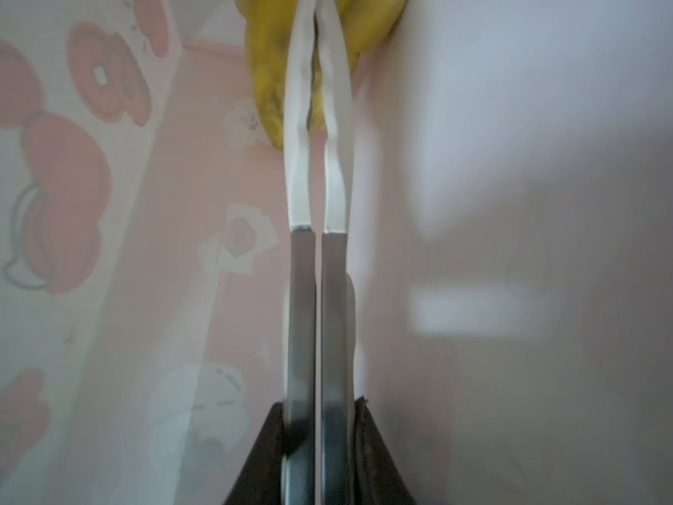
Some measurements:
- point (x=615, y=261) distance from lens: 70 millimetres
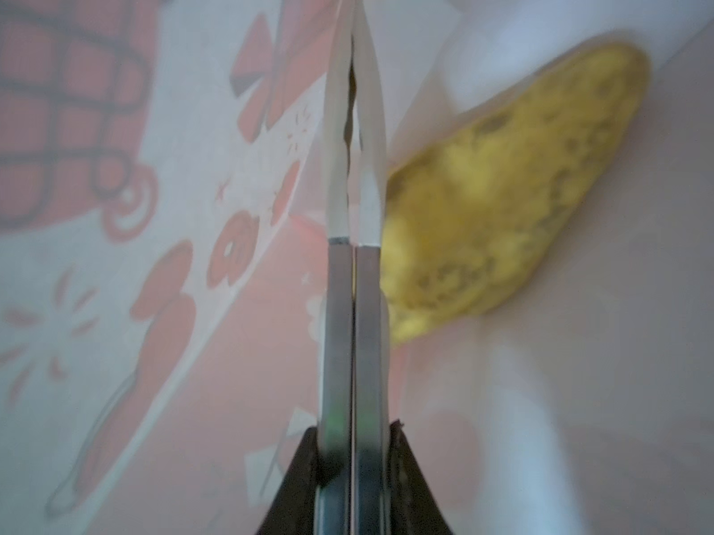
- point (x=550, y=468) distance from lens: 137 millimetres
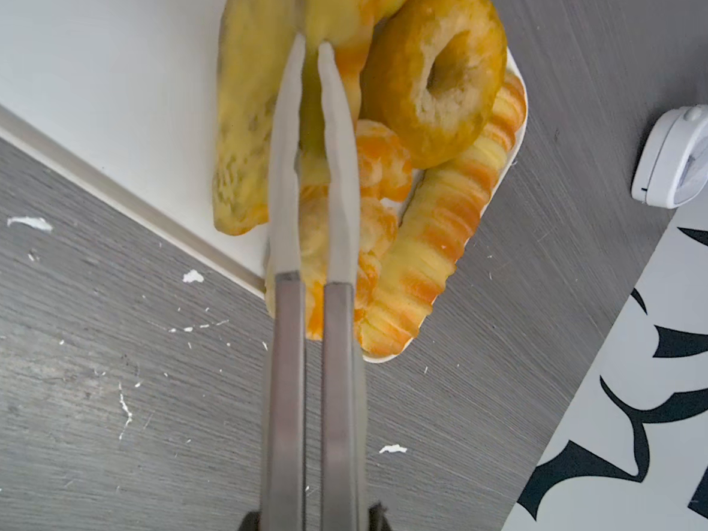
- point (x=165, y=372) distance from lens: 214 millimetres
